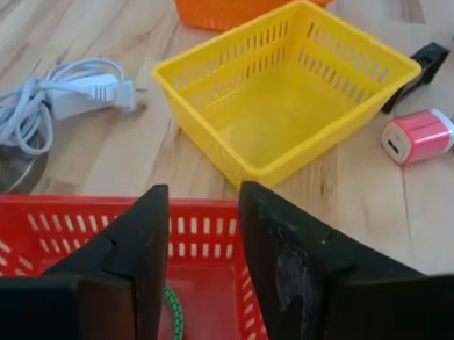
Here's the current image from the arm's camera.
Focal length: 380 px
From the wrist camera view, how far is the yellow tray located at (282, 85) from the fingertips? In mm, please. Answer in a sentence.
The distance separating the yellow tray located at (282, 85) from the fingertips is 241 millimeters.

